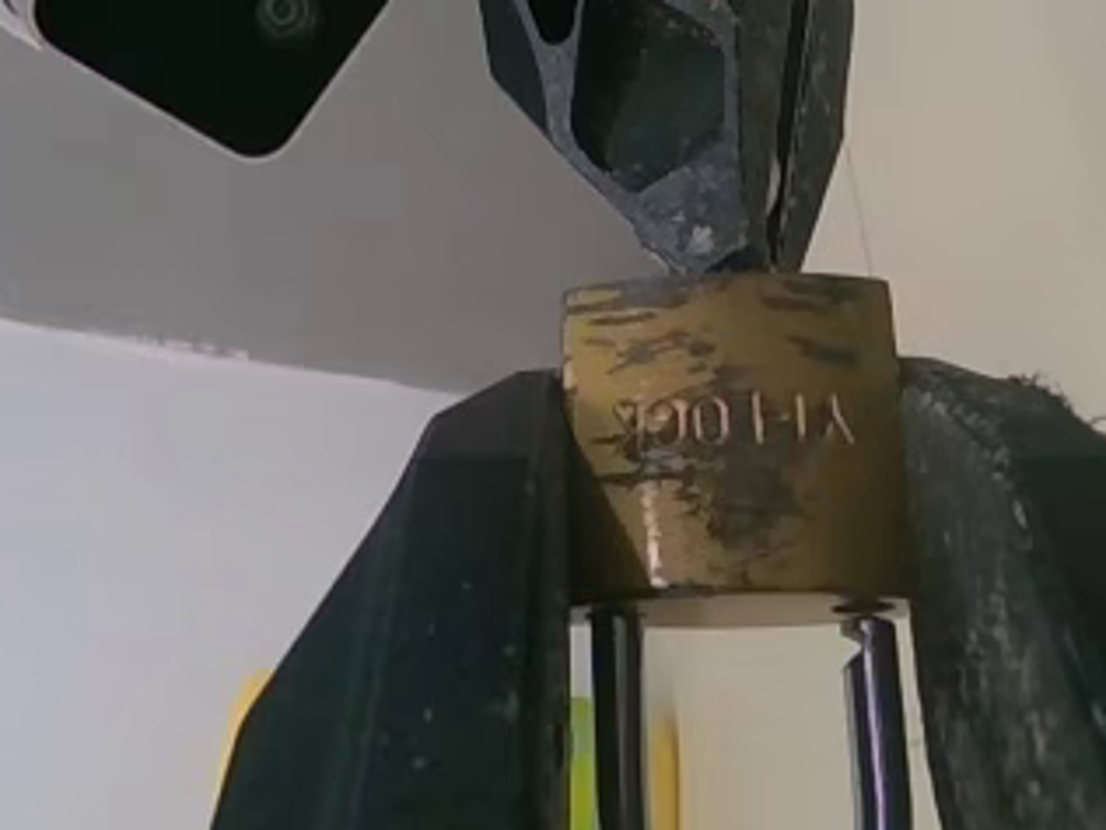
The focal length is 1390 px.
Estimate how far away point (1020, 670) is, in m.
0.070
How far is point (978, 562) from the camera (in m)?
0.077
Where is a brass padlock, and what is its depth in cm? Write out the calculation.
Position in the image: (736, 439)
Edges: (724, 279), (741, 593)
Size in the image = √((741 − 724)² + (593 − 279)²) = 314 px
Physical size ≈ 2.2 cm
Depth = focal length × physical size ÷ size in the image = 1390 × 2.2 ÷ 314 = 9.7 cm
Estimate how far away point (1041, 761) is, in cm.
6.7
